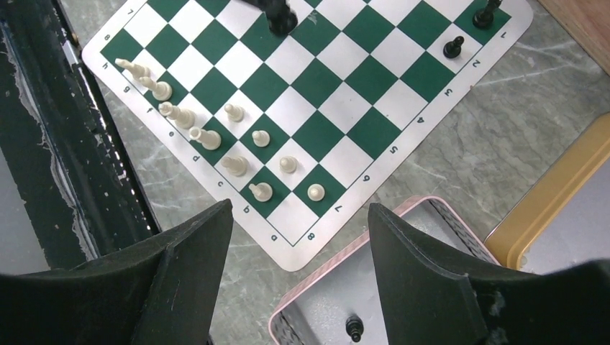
Question: If the image were rotated by four quarter turns, would the black pawn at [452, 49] sit on the left or right?
Answer: Right.

Question: Which way, left or right, would I slide the gripper in a photo edit to move it away from the black pawn?
Answer: Left.

